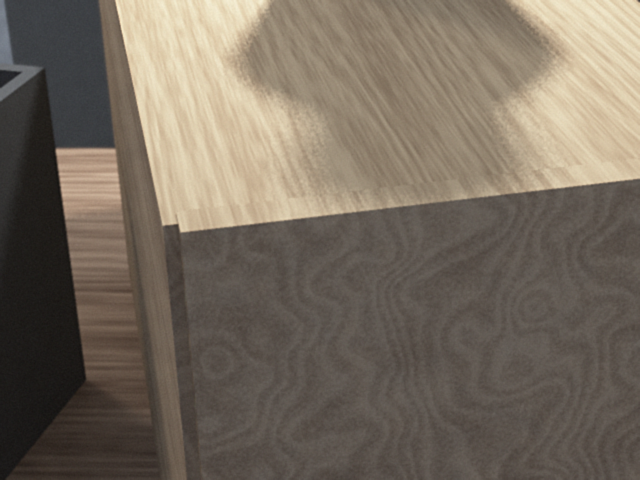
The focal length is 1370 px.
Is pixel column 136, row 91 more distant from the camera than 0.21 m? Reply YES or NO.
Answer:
YES.
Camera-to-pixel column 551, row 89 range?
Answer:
That's 0.370 m.
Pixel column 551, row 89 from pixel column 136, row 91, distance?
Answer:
0.113 m or so.
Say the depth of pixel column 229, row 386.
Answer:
Depth: 0.324 m.
